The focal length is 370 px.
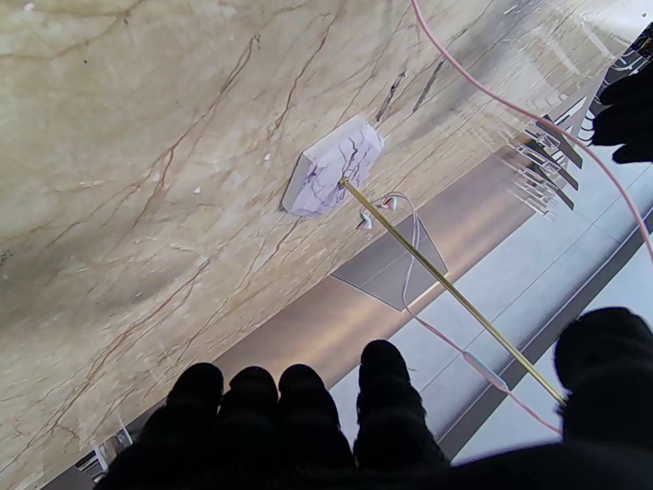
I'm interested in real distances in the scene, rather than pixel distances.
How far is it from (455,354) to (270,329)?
29.5 cm

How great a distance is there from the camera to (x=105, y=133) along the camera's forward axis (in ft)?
0.466

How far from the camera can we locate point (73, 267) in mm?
185

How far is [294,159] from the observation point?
259mm

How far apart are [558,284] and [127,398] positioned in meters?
0.713

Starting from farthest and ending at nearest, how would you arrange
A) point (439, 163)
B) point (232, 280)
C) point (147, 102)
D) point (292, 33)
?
1. point (439, 163)
2. point (232, 280)
3. point (292, 33)
4. point (147, 102)

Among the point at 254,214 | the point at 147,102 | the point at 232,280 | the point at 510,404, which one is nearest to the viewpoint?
the point at 147,102

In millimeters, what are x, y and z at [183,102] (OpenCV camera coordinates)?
(-63, -63, 158)

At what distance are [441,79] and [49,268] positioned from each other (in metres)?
0.318

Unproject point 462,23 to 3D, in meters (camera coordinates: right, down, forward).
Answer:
(0.097, -0.160, 0.276)

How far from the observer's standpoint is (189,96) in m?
0.158

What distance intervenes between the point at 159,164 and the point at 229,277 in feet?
0.569

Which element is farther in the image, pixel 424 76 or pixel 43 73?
pixel 424 76

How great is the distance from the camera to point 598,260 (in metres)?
0.750

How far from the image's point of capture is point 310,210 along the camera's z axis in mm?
306

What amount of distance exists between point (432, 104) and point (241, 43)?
0.784 ft

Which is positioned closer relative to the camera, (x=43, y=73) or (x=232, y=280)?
(x=43, y=73)

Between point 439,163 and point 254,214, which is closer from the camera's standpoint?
point 254,214

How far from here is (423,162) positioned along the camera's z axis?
0.469m

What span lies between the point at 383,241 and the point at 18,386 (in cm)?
53.1

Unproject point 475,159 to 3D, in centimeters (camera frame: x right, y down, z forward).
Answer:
(25.1, -14.5, 65.6)

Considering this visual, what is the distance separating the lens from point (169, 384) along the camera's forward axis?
45.5 centimetres

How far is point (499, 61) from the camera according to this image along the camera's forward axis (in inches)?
15.24
